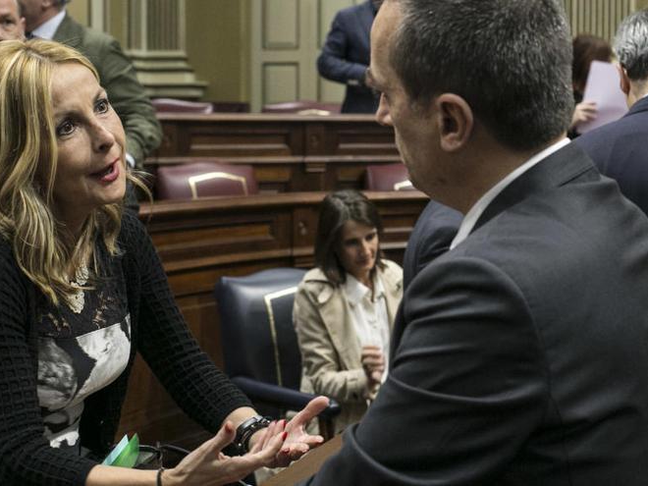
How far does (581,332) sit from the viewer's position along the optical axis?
3.37 ft

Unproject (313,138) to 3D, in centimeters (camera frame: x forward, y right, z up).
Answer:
(640, -6, 56)

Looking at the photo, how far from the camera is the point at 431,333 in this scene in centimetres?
102

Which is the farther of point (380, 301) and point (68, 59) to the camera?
point (380, 301)

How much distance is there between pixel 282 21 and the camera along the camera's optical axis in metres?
10.7

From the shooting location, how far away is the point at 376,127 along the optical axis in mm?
6451

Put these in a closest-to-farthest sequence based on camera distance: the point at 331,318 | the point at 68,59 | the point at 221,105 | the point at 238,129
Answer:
the point at 68,59 → the point at 331,318 → the point at 238,129 → the point at 221,105

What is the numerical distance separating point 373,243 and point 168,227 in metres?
0.98

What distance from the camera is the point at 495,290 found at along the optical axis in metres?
1.01

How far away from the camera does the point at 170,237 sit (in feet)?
13.8

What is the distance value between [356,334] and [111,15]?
7.35 meters

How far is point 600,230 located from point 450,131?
0.55 ft

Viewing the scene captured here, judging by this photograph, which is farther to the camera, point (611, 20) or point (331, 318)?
point (611, 20)

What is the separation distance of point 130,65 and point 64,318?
5.82 feet

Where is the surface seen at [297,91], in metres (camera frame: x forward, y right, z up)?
(10.76, -0.24, 1.36)

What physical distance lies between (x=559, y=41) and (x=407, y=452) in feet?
1.35

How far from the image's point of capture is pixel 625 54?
2480mm

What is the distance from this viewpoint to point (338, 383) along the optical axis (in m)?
3.29

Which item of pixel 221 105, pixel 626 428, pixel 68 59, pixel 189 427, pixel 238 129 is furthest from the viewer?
pixel 221 105

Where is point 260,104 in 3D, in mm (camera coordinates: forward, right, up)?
(10825, -573, 1254)

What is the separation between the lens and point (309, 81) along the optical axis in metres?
10.7

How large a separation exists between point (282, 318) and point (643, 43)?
1.48m

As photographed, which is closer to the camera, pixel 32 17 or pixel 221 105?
pixel 32 17
